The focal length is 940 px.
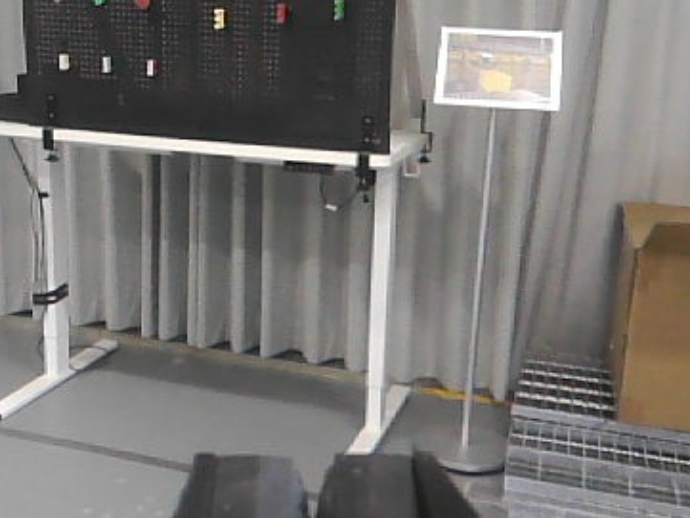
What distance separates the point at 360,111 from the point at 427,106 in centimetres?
58.2

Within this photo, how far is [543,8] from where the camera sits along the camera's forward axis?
265.3 centimetres

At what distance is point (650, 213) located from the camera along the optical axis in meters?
2.614

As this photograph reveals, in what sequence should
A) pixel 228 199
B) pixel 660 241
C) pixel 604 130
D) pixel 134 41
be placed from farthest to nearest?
pixel 228 199 → pixel 604 130 → pixel 134 41 → pixel 660 241

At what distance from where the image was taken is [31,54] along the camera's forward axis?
239.2 centimetres

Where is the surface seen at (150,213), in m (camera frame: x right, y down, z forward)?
(-0.641, -0.151, 3.096)

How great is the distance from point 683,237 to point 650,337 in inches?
10.43

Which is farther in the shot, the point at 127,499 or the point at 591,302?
the point at 591,302

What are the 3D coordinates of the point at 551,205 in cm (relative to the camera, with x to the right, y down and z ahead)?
(60.5, -15.7, 280.6)

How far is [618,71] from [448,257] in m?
0.710

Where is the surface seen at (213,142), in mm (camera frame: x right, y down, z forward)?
(-320, -283, 2289)

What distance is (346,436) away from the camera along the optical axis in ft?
8.474

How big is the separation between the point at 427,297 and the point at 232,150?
912 millimetres

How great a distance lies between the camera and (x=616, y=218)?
2.805m

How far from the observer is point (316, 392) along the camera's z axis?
9.412 feet

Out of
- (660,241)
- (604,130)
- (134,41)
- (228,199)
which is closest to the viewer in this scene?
(660,241)

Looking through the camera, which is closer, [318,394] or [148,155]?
[318,394]

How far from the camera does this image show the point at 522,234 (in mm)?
2802

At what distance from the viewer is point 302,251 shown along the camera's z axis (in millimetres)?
2971

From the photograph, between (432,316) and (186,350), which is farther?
(186,350)

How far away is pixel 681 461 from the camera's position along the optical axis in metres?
2.228

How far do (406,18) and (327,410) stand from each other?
1.122 m

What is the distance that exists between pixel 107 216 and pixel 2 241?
1.472ft
